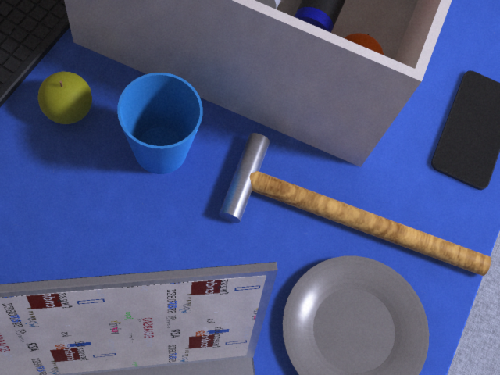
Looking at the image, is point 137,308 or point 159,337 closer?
point 137,308

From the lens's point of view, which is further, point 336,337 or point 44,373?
point 336,337

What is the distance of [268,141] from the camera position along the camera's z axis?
84.2 cm

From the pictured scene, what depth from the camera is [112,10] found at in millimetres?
774

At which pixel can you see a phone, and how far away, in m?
[471,133], 0.893 m

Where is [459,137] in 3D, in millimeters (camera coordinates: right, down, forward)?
(272, -65, 889)

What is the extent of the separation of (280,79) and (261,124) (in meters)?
0.119

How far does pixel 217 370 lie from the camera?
74.7cm

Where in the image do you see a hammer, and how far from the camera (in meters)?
(336,211), 0.815 meters

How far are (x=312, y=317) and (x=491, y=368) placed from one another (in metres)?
0.991

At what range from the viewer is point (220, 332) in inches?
26.73

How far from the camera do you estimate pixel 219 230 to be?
816 millimetres

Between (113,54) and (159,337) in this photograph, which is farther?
(113,54)

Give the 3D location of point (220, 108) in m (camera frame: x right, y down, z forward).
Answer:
(-0.037, -0.101, 0.872)

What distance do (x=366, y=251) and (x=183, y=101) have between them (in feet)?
0.925

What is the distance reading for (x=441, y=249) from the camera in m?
0.814

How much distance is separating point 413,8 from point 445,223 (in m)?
0.312

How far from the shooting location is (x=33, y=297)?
55.6 cm

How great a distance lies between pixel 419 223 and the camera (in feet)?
2.785
